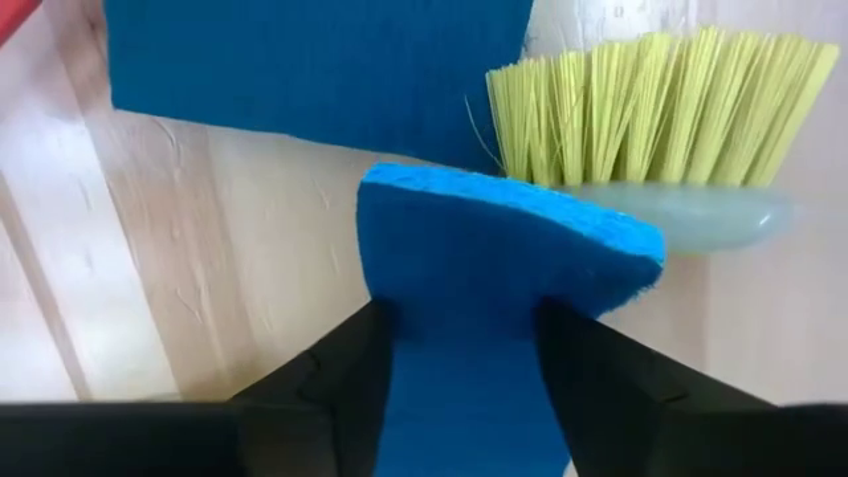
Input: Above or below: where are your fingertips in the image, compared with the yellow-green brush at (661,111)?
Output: below
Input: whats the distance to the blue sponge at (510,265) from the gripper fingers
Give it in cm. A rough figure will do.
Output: 2 cm
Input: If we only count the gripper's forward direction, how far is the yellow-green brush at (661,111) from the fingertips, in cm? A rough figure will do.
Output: 2 cm
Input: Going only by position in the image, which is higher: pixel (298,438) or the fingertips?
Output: the fingertips
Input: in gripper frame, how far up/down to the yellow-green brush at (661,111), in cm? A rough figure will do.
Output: up 5 cm
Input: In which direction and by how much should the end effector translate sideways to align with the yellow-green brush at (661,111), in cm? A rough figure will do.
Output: right 5 cm
